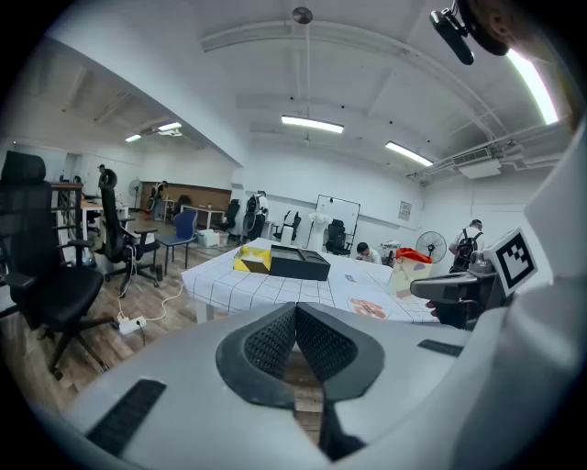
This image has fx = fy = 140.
<question>depth from camera for the dark container near (299, 263)
No need to be exact.</question>
<answer>0.6 m</answer>
<question>How far back from the lens is the spot at (398, 240)? No need to be exact.</question>
<answer>3.7 m</answer>
<question>Along the viewing direction, how far away is the spot at (267, 231)? No need to be exact.</question>
<answer>4.0 m</answer>
